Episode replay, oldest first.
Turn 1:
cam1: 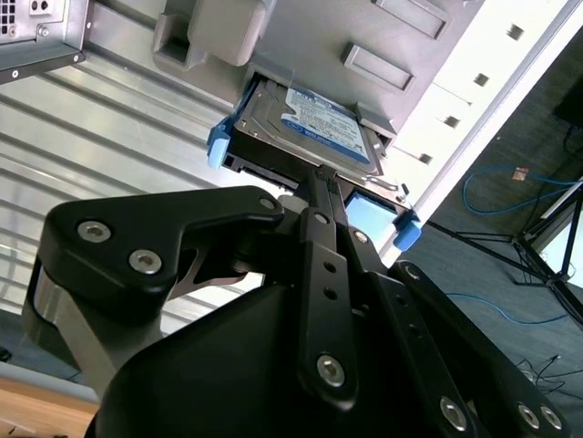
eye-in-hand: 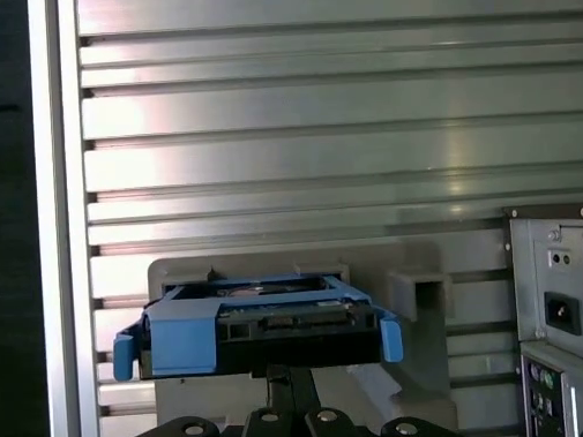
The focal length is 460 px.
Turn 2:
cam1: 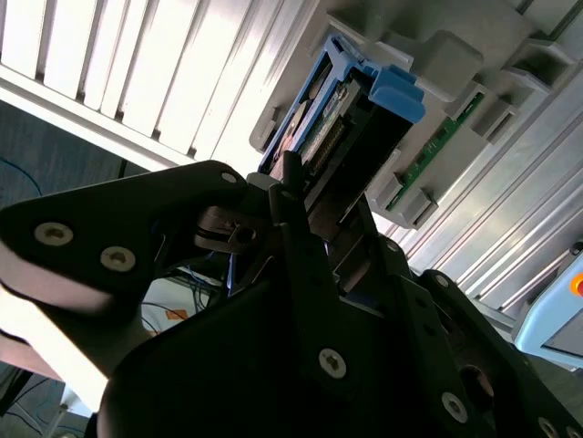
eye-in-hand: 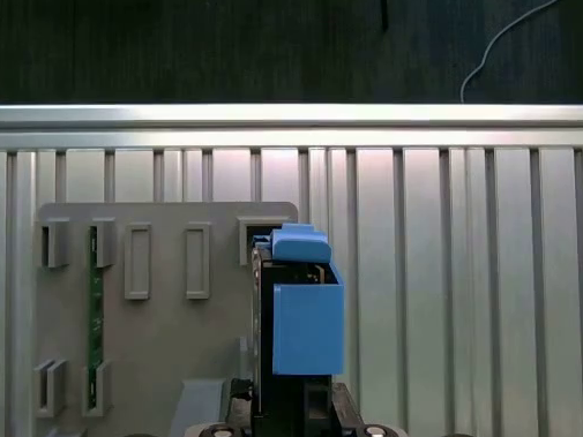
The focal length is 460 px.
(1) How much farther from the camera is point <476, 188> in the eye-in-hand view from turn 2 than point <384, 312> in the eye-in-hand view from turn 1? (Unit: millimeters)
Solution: 195 mm
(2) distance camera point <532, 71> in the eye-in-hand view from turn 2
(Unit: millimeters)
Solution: 1269 mm
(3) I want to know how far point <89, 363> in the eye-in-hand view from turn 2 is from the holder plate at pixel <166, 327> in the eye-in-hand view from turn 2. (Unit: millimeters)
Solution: 61 mm
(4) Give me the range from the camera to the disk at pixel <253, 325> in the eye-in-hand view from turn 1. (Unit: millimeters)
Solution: 188 mm
